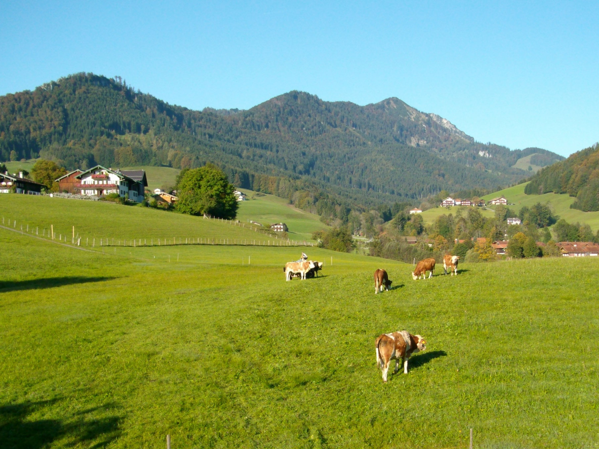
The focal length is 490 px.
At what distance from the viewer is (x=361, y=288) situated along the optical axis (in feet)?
79.5

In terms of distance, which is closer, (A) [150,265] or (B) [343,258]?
(A) [150,265]

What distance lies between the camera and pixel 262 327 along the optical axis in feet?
63.7

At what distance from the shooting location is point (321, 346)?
16517 mm

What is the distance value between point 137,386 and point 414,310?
406 inches

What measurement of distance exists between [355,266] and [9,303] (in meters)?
33.8

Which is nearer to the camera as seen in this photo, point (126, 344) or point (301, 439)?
point (301, 439)

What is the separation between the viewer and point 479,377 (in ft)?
42.6

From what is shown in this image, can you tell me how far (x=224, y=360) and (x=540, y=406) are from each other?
9.53m

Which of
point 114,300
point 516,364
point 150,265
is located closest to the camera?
point 516,364

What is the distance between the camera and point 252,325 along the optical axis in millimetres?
19867

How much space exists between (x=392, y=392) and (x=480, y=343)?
406cm

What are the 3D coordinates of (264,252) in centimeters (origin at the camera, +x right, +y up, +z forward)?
(-501, -406, 7147)

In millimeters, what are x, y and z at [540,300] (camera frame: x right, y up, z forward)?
(9201, -2897, 18626)

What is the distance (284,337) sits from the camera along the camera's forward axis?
17.9 meters

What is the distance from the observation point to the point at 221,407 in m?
13.1

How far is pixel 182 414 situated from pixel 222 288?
18207 mm

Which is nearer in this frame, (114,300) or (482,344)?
(482,344)

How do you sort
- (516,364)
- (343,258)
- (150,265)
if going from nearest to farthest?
(516,364) → (150,265) → (343,258)

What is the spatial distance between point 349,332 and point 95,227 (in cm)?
6440

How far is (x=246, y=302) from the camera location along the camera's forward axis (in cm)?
2395

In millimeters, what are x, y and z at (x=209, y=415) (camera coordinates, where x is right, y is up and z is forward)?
(-2290, -4881, 12672)

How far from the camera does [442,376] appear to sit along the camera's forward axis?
1329cm
